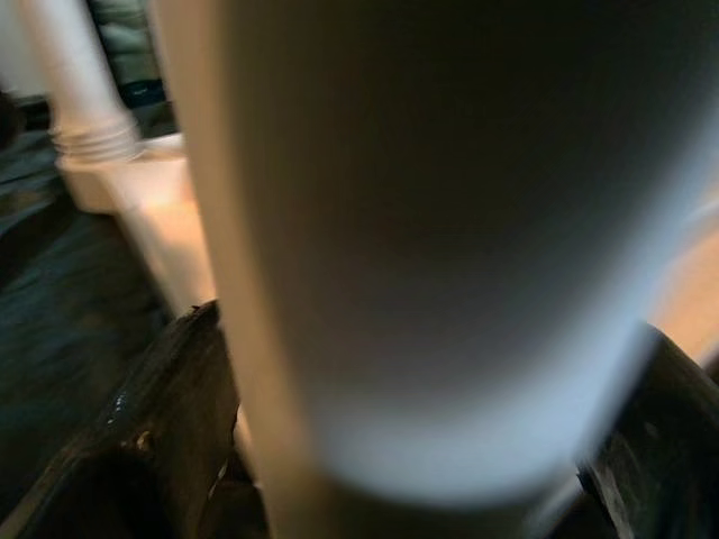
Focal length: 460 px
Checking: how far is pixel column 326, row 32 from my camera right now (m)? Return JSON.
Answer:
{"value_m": 0.075}
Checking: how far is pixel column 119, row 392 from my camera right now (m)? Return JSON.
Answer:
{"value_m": 0.066}
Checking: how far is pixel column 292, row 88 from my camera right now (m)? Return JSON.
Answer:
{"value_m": 0.078}
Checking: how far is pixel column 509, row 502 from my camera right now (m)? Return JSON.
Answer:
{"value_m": 0.067}
